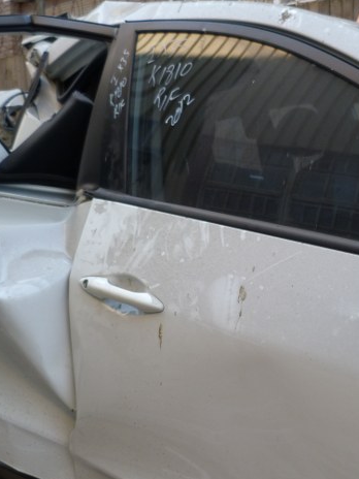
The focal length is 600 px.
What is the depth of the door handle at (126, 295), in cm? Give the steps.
Opposite edges: (79, 281), (163, 309)
Physical size ≈ 18.8 cm
Size in the image = √((163 − 79)² + (309 − 281)²) = 89 px
Depth = focal length × physical size ÷ size in the image = 600 × 18.8 ÷ 89 = 126.7 cm
